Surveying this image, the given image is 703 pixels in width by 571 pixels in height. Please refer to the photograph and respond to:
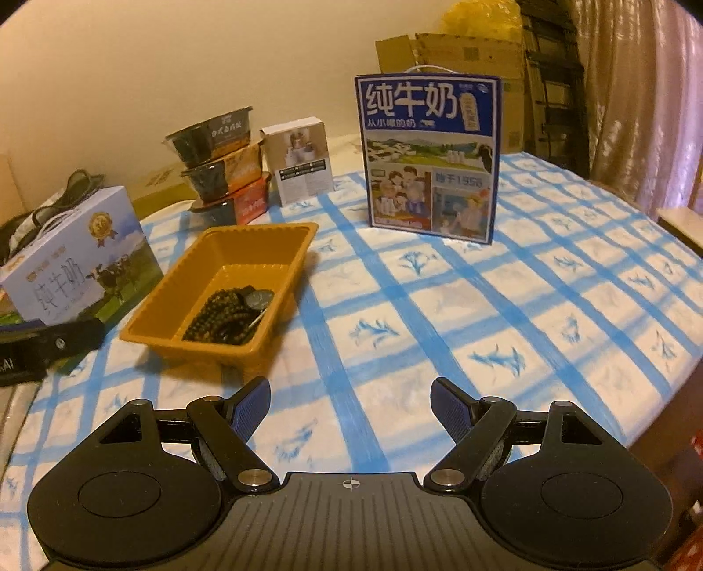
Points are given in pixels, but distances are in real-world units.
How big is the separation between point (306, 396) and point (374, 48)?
53.03 inches

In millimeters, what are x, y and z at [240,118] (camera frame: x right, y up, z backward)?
(-228, 388, -582)

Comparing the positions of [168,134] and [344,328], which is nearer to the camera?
[344,328]

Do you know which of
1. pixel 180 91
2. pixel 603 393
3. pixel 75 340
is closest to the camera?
pixel 603 393

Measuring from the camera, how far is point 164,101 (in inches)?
36.42

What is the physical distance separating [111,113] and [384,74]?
3.736ft

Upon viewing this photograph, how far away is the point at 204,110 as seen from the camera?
3.315ft

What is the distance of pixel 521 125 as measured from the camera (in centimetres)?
87.5

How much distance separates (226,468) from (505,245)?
54.7cm

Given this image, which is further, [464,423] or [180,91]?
[180,91]

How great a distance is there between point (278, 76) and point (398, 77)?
89.0 centimetres

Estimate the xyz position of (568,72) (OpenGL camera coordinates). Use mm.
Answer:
(1143, 1212, -1103)

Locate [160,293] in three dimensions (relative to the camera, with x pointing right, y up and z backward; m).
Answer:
(-0.272, 0.014, -0.416)

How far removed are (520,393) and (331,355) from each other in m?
0.213

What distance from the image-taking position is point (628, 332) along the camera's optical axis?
1.051 ft

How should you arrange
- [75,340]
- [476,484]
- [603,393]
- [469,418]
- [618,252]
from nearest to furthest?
[476,484]
[469,418]
[603,393]
[75,340]
[618,252]

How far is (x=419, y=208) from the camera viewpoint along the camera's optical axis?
1.758 feet

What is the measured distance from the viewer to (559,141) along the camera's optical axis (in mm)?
1314

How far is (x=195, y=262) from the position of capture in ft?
1.610

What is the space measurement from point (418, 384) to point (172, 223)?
0.748m

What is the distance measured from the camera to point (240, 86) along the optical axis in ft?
3.288

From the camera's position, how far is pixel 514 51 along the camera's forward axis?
69.2 cm

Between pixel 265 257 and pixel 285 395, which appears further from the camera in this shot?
pixel 265 257
